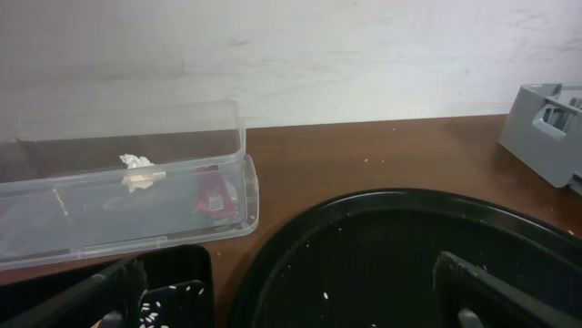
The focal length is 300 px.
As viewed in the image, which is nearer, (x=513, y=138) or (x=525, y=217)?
(x=525, y=217)

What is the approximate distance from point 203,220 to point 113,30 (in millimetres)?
399

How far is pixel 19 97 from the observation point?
55.1 cm

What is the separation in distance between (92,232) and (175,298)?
0.128m

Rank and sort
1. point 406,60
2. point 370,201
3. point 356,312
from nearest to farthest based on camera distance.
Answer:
point 356,312 → point 370,201 → point 406,60

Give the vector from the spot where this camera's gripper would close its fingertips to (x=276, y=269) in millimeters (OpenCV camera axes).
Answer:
(-14, 70, 197)

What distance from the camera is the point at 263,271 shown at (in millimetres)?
284

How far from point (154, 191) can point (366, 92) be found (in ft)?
1.498

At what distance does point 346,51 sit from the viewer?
560 millimetres

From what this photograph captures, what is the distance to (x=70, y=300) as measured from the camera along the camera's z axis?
0.213 ft

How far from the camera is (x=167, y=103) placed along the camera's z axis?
0.584 m

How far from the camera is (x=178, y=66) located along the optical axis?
1.804 ft

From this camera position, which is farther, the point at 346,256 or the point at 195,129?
the point at 195,129

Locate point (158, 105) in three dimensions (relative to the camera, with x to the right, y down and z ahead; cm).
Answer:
(-26.5, -11.8, 58.3)

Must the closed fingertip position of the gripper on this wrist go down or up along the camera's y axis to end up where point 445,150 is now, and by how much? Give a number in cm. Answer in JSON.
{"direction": "up", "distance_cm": 5.8}

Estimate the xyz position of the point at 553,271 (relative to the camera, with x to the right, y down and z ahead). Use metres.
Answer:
(0.258, 0.105, 0.289)

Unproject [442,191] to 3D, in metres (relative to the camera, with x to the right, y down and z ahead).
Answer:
(0.190, 0.034, 0.373)

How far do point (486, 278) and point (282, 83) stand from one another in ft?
1.795

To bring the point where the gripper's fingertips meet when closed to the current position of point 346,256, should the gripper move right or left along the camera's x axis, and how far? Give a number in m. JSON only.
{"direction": "right", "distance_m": 0.058}

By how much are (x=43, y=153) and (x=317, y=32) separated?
530 mm

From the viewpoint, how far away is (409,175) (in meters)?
0.448

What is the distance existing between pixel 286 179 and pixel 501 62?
50.9cm

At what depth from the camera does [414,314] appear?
9.98 inches

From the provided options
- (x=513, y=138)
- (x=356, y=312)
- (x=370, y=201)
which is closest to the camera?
(x=356, y=312)

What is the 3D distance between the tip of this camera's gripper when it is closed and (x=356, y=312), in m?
0.197

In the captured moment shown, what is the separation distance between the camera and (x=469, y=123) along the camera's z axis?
610 mm

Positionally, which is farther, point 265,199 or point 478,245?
point 265,199
